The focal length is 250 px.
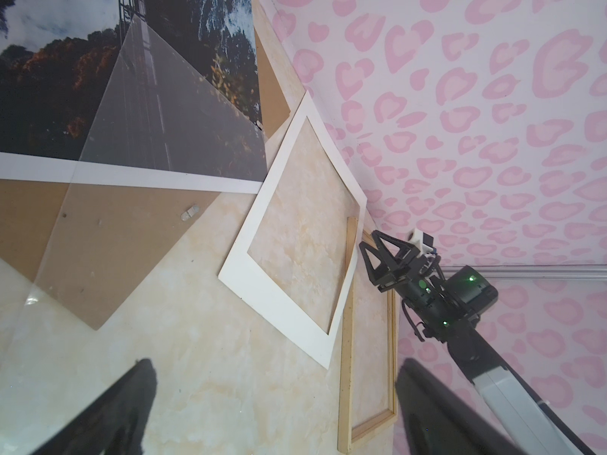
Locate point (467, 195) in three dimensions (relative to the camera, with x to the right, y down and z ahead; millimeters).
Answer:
(408, -75, 695)

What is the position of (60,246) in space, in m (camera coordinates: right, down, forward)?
(-0.178, 0.013, 0.166)

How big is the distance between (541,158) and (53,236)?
2.603ft

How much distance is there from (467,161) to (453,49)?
0.24 m

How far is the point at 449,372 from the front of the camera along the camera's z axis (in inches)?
32.68

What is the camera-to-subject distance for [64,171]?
171mm

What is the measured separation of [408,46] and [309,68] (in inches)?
6.90

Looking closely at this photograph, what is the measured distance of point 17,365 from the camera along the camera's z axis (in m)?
0.14

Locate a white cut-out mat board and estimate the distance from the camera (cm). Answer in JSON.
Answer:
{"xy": [235, 271], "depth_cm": 30.9}

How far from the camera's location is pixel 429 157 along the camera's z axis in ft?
2.05

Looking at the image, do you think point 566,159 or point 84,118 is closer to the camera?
point 84,118

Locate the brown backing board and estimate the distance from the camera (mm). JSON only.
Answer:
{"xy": [6, 212], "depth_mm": 144}

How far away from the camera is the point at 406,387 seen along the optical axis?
92mm

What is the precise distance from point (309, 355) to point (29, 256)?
387 millimetres

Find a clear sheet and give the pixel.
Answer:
(156, 118)

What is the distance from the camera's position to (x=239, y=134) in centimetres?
33.3

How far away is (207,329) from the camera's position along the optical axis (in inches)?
10.59

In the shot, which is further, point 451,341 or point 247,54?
point 451,341

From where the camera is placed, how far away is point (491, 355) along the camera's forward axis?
0.43 m

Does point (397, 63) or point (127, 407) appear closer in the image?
point (127, 407)
